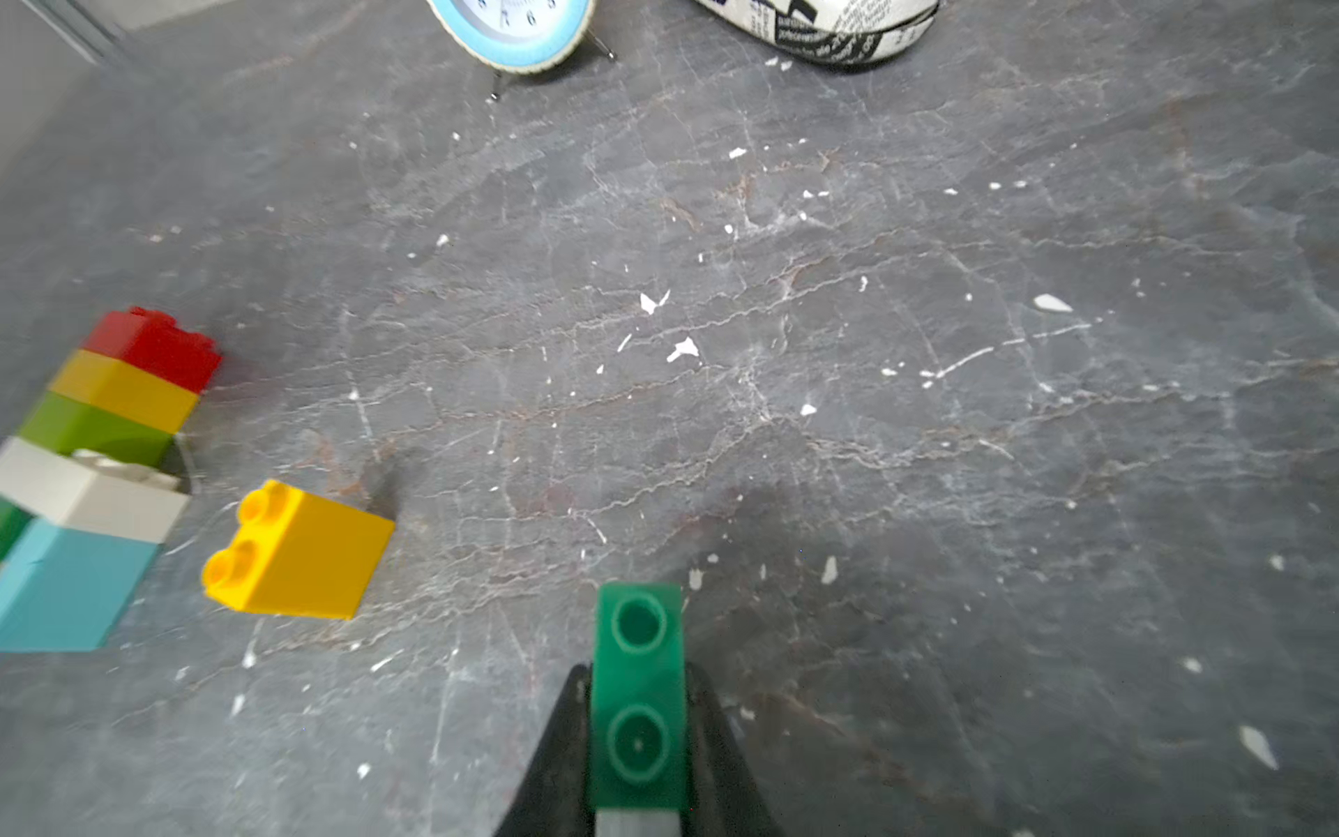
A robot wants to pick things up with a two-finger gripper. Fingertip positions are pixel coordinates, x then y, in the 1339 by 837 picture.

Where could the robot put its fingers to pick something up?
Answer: [[275, 680], [388, 455]]

